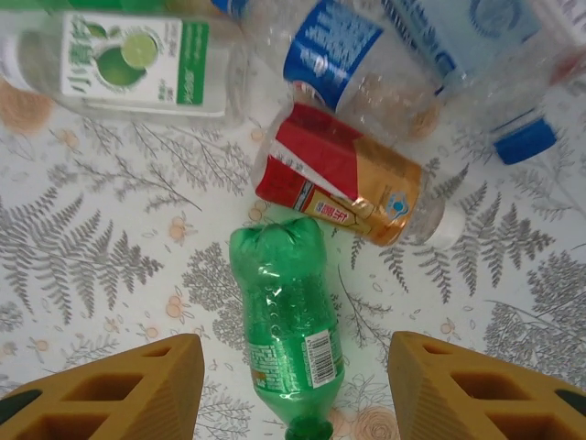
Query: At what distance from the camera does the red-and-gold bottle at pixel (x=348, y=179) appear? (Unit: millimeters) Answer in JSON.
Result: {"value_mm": 203}
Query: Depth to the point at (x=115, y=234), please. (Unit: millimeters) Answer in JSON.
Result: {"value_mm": 273}
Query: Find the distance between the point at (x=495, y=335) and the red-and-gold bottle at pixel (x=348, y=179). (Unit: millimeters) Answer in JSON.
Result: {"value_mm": 170}
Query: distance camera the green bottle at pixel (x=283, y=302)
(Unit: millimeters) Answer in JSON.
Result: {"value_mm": 214}
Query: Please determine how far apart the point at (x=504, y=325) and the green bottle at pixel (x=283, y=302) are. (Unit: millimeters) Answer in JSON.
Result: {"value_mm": 170}
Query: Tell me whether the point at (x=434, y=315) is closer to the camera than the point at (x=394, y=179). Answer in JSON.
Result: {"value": false}
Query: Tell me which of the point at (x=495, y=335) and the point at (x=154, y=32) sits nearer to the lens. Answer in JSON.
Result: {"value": "point at (x=154, y=32)"}
